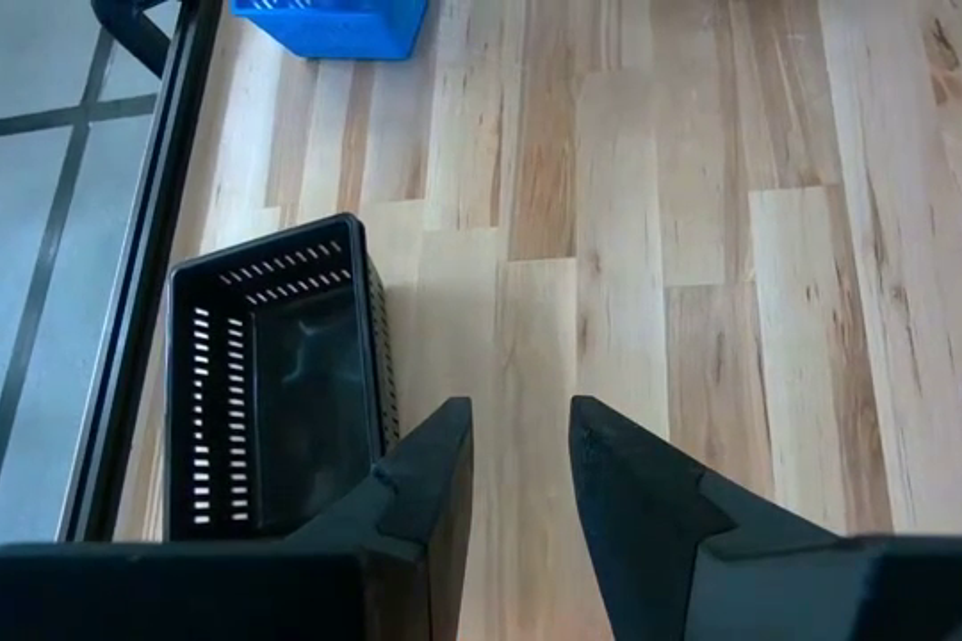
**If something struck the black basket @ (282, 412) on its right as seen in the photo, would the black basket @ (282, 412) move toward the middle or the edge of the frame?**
the edge

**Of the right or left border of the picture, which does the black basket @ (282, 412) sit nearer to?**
left

